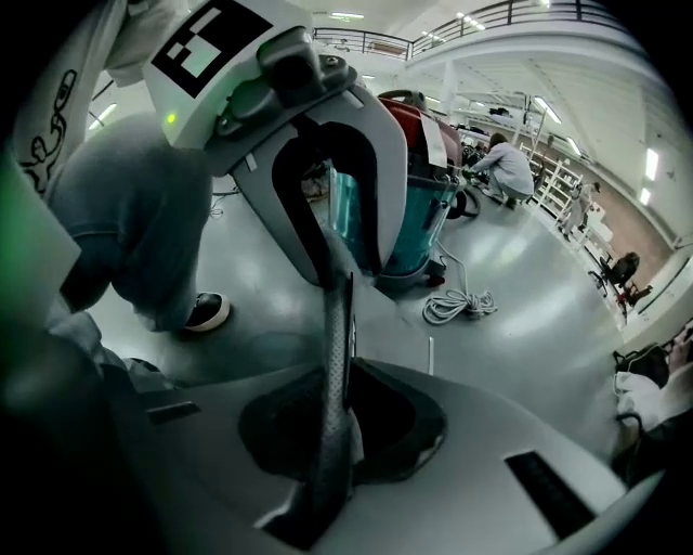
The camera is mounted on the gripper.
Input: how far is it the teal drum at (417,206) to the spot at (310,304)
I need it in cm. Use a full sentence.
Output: The distance separating the teal drum at (417,206) and the spot at (310,304) is roughly 35.4 centimetres.
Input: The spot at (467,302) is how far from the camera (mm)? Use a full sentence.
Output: Looking through the camera, the spot at (467,302) is about 425 millimetres away.
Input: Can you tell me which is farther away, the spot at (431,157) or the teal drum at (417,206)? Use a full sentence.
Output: For the spot at (431,157) versus the teal drum at (417,206), the deeper object is the teal drum at (417,206).
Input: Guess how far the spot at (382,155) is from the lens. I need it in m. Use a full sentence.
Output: The spot at (382,155) appears at a camera distance of 0.076 metres.
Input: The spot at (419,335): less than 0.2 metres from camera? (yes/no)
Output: no
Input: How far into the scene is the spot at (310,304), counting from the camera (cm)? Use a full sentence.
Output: The camera sees the spot at (310,304) at a depth of 44.6 centimetres.
